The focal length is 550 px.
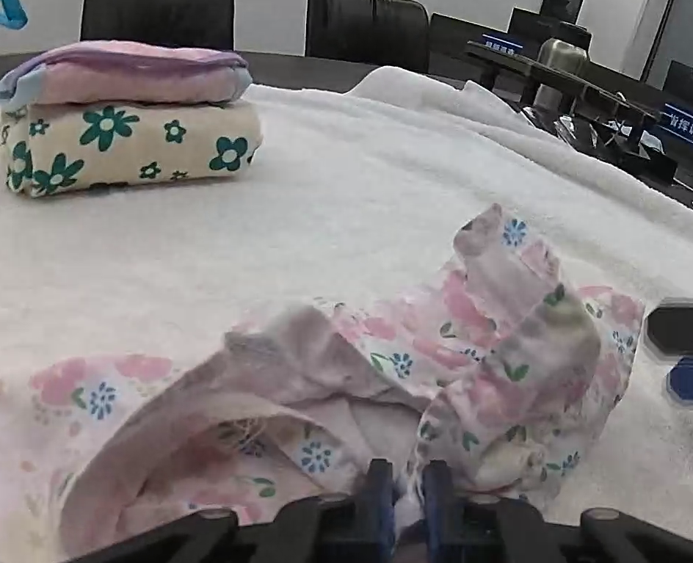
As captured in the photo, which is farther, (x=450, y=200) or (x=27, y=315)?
(x=450, y=200)

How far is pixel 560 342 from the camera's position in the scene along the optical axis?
13.6cm

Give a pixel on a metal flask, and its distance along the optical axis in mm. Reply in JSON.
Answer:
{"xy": [561, 53], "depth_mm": 1216}

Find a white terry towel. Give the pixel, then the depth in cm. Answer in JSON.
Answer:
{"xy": [333, 197], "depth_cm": 37.1}

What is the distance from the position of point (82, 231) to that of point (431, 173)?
301 millimetres

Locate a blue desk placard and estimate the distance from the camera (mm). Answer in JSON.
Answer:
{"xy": [689, 130], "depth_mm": 1973}

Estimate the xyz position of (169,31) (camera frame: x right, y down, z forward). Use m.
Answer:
(-0.535, -0.746, 1.451)

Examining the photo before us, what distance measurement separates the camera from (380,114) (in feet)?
2.057

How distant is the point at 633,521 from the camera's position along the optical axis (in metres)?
0.080

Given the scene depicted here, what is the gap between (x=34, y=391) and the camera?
13.7 cm

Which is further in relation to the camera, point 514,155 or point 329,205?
point 514,155

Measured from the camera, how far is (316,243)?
0.303 m

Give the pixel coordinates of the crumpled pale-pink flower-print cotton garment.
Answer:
(481, 344)

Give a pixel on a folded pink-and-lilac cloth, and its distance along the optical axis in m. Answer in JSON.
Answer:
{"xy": [128, 72], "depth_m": 0.288}

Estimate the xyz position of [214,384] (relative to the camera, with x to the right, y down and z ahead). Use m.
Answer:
(-0.034, 0.025, 0.136)

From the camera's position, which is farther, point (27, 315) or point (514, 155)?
point (514, 155)

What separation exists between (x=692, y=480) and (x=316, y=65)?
0.916m

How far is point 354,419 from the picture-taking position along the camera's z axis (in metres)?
0.149

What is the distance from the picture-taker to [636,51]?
3.646m

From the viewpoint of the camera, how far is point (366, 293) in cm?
26.7

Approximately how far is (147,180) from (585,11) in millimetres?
4433

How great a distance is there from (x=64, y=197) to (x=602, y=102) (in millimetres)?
762
